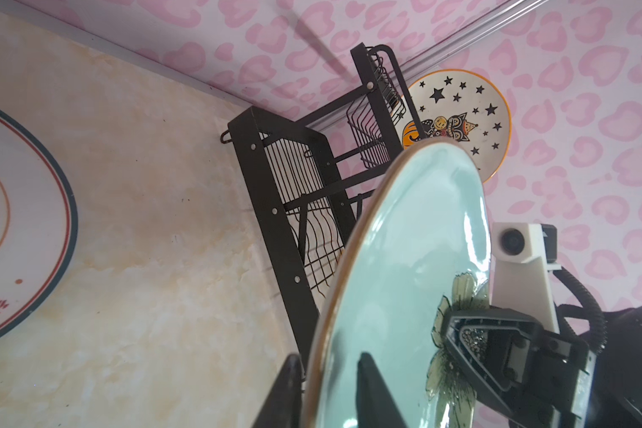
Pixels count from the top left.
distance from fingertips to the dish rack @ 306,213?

about 30.7 cm

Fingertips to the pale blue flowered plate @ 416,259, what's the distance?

about 7.8 cm

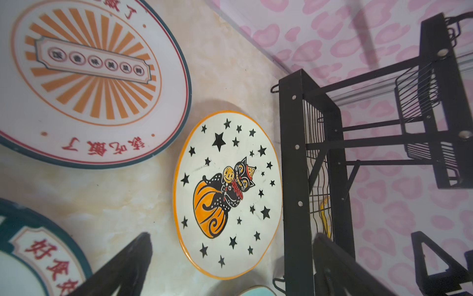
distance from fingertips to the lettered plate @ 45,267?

about 13.7 cm

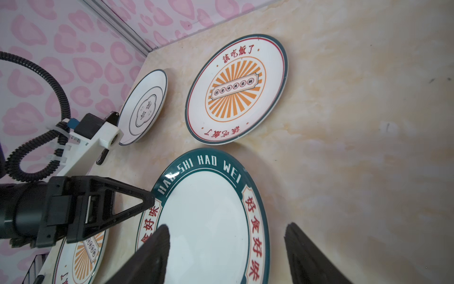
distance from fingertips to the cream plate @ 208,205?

about 12.0 cm

